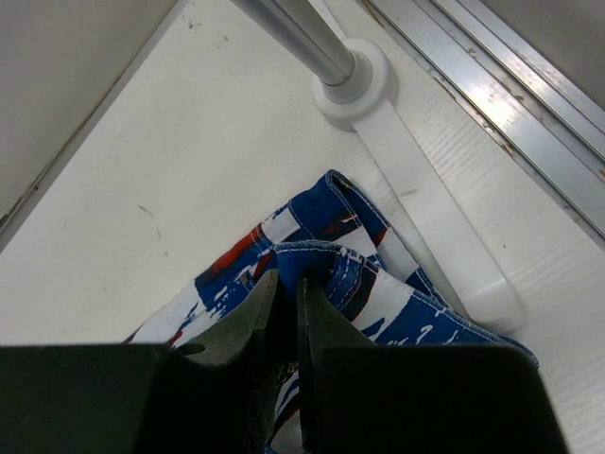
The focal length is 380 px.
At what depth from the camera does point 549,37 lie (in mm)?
220

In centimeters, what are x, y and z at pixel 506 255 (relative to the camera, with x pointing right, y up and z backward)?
(12.6, -1.6, -23.3)

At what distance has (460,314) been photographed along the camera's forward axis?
0.775 feet

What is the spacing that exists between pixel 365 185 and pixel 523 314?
13.1 centimetres

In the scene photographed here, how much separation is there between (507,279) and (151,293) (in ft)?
0.983

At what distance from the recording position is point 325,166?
0.943ft

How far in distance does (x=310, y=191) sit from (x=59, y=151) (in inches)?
13.31

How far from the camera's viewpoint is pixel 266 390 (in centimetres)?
7.9

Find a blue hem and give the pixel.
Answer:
[378, 284]

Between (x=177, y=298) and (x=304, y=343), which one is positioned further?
(x=177, y=298)

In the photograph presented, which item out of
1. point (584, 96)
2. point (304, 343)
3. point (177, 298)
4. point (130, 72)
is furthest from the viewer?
point (130, 72)

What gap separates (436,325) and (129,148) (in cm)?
33.2

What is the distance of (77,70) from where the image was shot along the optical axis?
367mm

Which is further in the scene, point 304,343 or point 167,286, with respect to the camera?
point 167,286

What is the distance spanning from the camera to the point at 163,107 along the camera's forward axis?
0.362 m

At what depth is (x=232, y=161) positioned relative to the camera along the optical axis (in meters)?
0.324

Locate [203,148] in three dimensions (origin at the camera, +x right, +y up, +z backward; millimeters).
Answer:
(-91, 74, -338)

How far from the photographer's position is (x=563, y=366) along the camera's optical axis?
0.219 m
